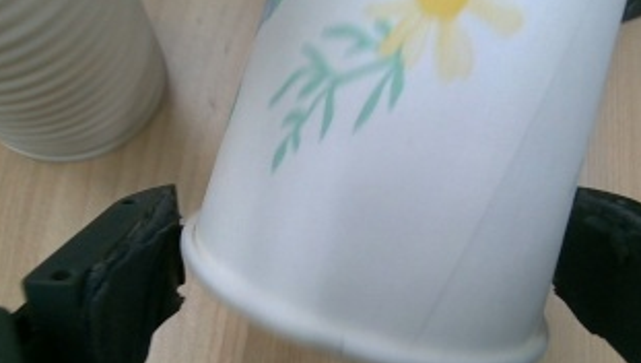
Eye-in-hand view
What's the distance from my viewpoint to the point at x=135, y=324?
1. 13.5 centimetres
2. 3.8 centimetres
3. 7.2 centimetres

3. 7.2 centimetres

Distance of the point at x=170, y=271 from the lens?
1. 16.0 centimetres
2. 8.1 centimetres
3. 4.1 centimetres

2. 8.1 centimetres

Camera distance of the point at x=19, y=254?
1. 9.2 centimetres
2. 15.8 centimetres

2. 15.8 centimetres

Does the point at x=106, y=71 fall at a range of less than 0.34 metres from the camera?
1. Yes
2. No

1. Yes

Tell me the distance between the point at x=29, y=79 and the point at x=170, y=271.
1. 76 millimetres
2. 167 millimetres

1. 76 millimetres

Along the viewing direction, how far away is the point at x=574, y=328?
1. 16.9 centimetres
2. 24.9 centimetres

1. 16.9 centimetres

